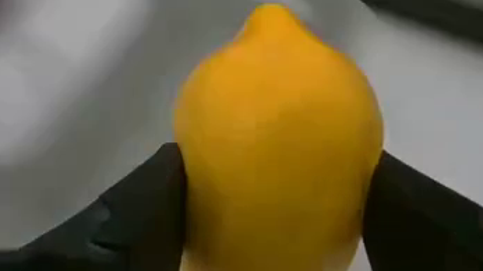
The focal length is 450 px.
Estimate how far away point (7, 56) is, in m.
0.381
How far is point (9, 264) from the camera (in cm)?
3.5
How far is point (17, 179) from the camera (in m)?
0.316
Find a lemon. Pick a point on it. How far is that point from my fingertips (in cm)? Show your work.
Where the fingertips would meet: pixel (281, 160), depth ≈ 10.9 cm
Lemon: pixel (278, 118), depth ≈ 8.6 cm
Ahead = object depth - fingertip depth = 8.6 - 10.9 = -2.3 cm
Right of the fingertips ≈ -0.3 cm
Down from the fingertips ≈ -1.2 cm
Distance = sqrt(ahead^2 + right^2 + down^2) = sqrt((-2.3)^2 + (-0.3)^2 + (-1.2)^2) = 2.6 cm
